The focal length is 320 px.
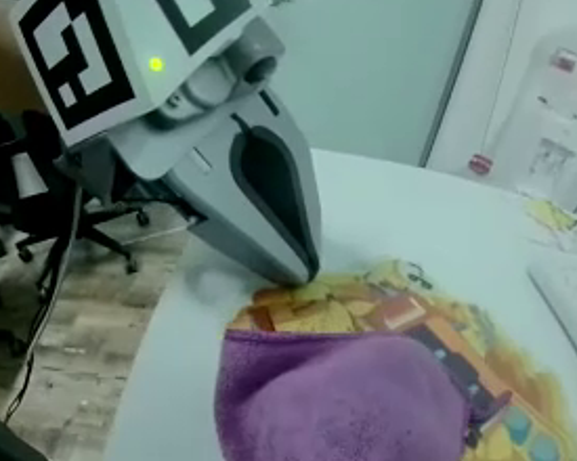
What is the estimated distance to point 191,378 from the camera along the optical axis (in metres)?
0.145

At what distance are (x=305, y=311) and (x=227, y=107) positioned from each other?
0.120 meters

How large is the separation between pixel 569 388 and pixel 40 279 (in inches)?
65.90

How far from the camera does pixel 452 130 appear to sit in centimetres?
155.2

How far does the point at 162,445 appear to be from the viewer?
0.114m

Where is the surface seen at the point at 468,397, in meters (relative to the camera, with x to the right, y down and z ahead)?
(0.101, 0.087, 0.140)

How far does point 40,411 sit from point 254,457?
1.145 m

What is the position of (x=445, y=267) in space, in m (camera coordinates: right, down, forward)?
(0.129, 0.025, 0.244)

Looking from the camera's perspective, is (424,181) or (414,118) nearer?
(424,181)

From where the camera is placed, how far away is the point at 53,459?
662 millimetres

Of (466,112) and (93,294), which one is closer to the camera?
(93,294)

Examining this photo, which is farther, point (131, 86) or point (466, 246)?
point (466, 246)

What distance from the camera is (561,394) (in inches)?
5.57

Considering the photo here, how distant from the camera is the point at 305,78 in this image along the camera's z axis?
1.434m

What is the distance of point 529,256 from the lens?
0.925 ft

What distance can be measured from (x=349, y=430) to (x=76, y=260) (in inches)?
65.93

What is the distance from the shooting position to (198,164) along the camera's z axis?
15.1 cm
